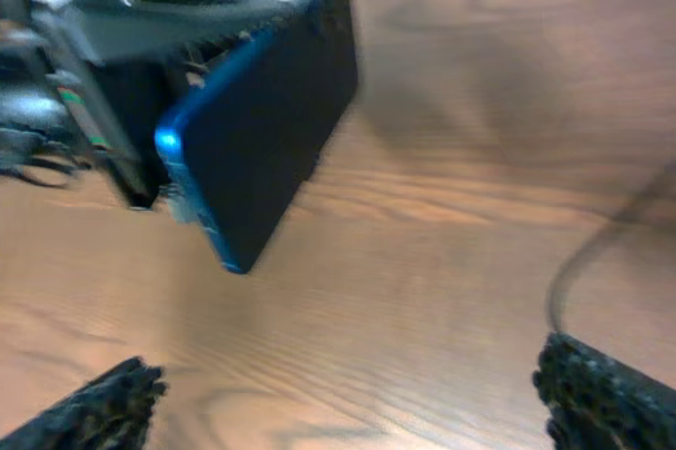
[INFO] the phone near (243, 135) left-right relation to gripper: Left.
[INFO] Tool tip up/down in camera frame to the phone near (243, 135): Up.
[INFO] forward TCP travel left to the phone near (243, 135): 8.6 cm.
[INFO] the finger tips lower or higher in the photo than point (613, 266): Lower.
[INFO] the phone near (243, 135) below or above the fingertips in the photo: Above.
